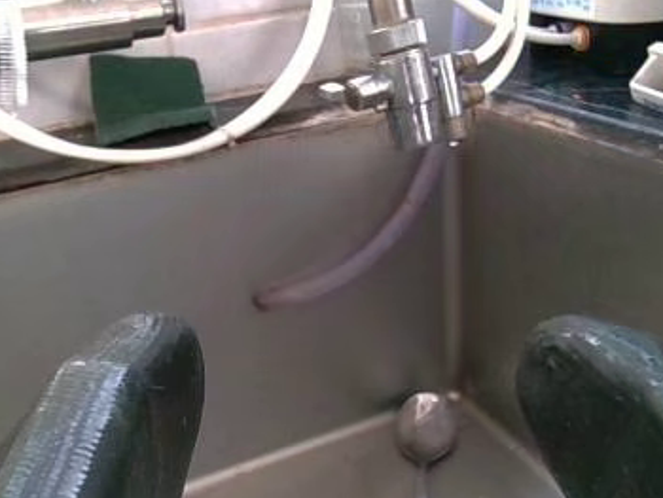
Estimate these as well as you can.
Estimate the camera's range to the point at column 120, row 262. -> 40.5 centimetres
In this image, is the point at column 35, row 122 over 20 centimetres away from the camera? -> yep
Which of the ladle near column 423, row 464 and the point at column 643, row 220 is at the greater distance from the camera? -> the ladle near column 423, row 464
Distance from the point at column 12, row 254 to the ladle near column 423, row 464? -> 27.9 centimetres
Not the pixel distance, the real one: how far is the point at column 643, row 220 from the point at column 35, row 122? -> 32.0 centimetres
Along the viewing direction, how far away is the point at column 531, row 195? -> 41.2 centimetres
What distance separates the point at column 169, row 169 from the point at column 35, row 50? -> 8.6 centimetres
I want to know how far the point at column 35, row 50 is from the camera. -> 37.2 centimetres
